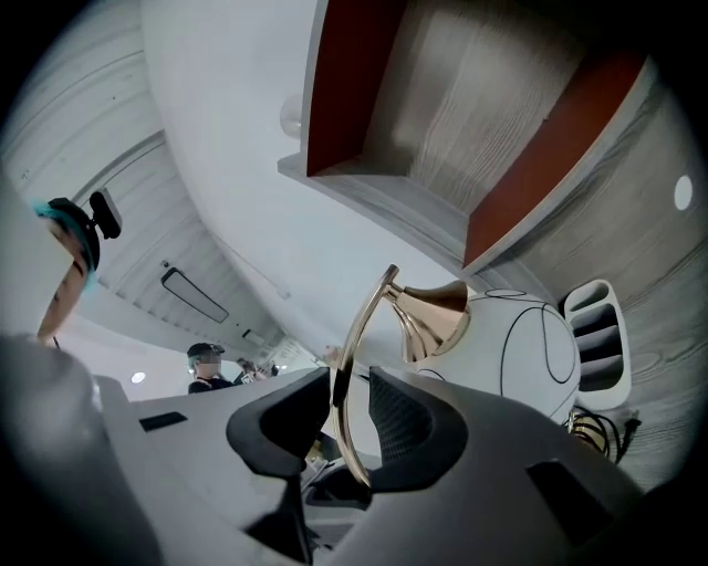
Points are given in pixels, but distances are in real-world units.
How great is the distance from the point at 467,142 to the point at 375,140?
12.9 cm

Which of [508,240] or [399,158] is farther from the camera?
[399,158]

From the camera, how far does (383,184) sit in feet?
0.654

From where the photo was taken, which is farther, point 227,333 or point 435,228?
point 227,333

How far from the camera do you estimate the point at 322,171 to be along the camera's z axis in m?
0.190

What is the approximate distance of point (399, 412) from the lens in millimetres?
69

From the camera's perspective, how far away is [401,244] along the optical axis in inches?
13.91

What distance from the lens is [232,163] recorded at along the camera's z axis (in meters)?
0.461

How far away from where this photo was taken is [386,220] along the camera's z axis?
171 millimetres

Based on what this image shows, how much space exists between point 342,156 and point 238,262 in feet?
6.056

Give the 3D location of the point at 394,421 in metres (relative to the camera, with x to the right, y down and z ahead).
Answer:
(0.021, 0.073, 0.071)

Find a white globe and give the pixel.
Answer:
(521, 352)

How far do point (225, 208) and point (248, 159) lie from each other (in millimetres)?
613

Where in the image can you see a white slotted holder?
(597, 337)

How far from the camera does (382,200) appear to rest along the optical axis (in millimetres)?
183

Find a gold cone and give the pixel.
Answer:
[435, 316]

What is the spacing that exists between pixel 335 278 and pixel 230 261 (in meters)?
1.985

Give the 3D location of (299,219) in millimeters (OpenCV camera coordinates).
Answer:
(-175, -198, 494)

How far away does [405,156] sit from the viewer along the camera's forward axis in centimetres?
20.5

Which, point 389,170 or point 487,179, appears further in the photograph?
point 389,170
